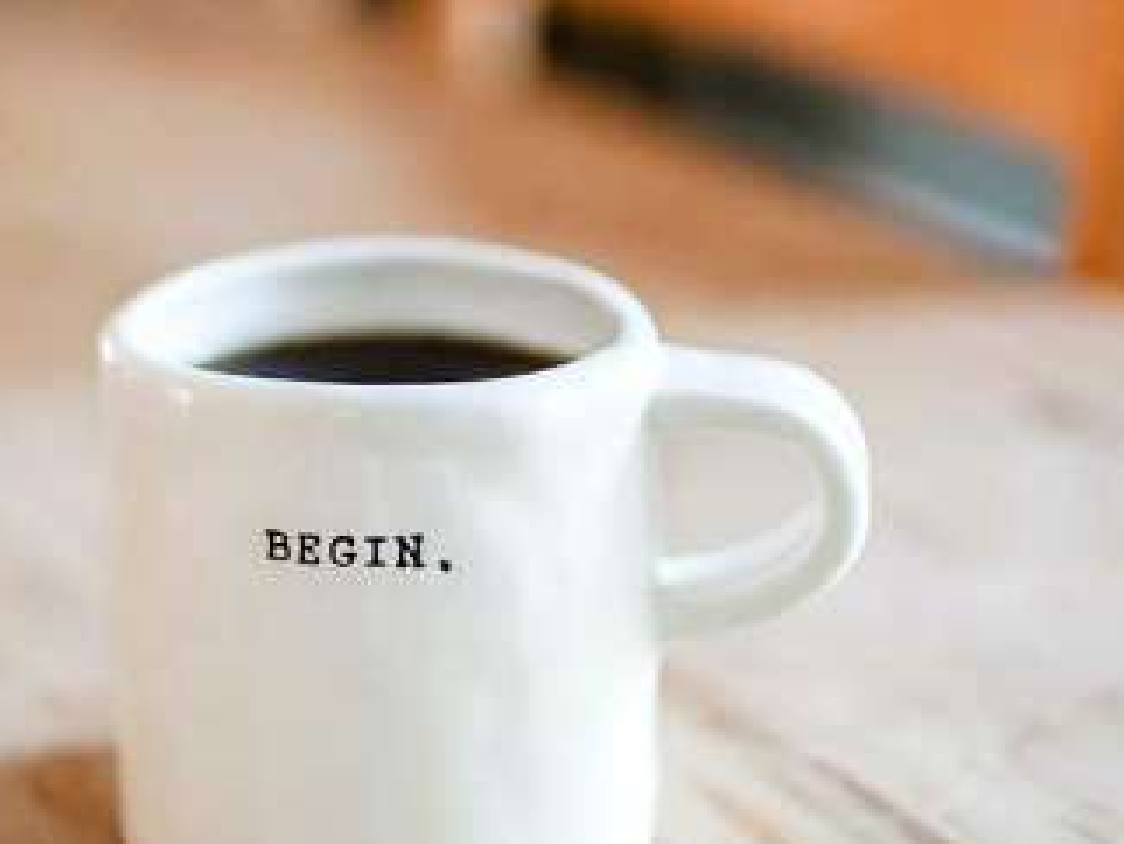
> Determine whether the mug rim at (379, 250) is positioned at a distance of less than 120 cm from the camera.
Yes
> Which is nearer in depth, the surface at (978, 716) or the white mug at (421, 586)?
The white mug at (421, 586)
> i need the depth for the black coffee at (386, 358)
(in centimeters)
Around 58.8 cm
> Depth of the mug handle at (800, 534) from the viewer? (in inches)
Around 22.4 in
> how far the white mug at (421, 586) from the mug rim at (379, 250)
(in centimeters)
Around 7.8 cm
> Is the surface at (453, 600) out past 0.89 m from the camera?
No
